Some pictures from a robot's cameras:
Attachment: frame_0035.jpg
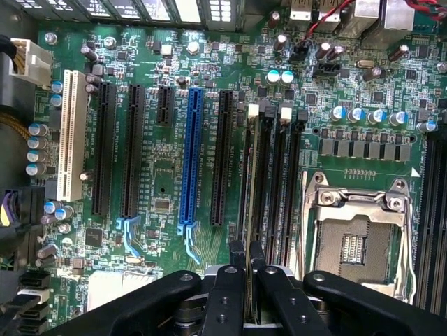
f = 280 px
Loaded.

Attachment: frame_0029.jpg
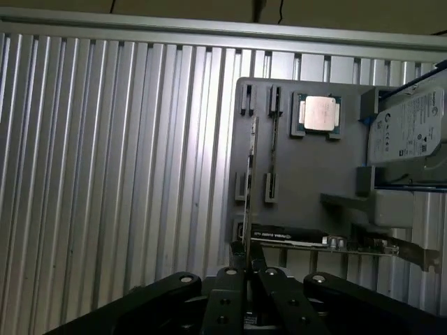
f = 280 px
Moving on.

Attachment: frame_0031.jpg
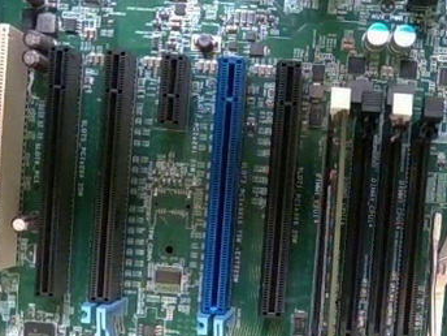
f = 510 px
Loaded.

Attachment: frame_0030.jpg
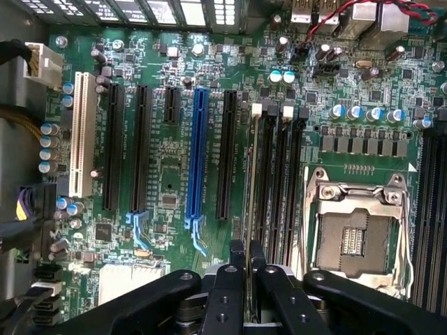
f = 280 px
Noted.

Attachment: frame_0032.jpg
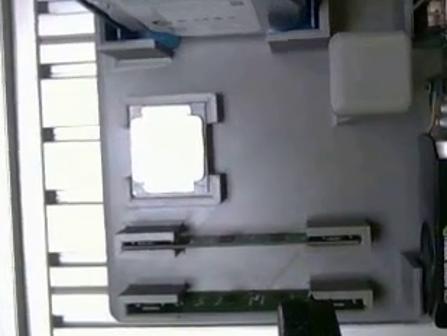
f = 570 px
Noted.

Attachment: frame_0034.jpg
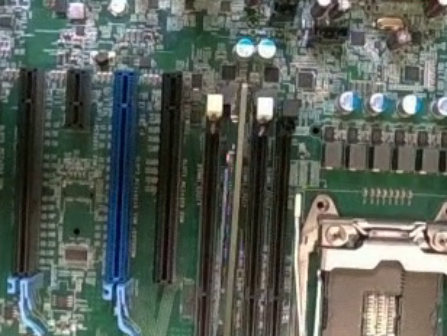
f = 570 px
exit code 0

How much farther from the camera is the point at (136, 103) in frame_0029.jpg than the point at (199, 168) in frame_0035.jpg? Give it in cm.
17.7 cm
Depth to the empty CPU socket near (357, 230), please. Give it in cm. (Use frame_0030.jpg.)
about 19.5 cm
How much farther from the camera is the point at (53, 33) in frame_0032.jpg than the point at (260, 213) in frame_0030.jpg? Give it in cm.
16.8 cm
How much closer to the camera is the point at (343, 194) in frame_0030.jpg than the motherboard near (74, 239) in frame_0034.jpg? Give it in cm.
5.2 cm
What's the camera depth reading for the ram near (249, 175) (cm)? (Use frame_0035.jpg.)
about 18.7 cm
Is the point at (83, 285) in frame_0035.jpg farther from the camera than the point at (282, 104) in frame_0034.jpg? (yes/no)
no
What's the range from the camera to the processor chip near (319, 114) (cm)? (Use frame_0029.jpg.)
about 33.9 cm
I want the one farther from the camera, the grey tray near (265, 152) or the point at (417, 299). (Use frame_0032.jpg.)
the grey tray near (265, 152)
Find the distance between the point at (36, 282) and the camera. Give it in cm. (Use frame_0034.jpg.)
about 24.0 cm
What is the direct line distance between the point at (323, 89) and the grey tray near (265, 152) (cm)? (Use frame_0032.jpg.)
about 5.1 cm
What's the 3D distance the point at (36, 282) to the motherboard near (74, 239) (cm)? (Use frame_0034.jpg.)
about 2.5 cm
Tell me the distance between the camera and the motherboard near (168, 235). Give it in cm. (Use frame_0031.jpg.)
about 19.1 cm
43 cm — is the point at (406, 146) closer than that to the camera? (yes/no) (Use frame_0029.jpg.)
yes
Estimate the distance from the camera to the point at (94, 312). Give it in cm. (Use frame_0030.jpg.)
about 7.9 cm
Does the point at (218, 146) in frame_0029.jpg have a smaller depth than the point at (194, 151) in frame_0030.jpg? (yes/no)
no
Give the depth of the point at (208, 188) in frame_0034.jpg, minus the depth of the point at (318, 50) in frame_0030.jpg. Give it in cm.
5.5 cm
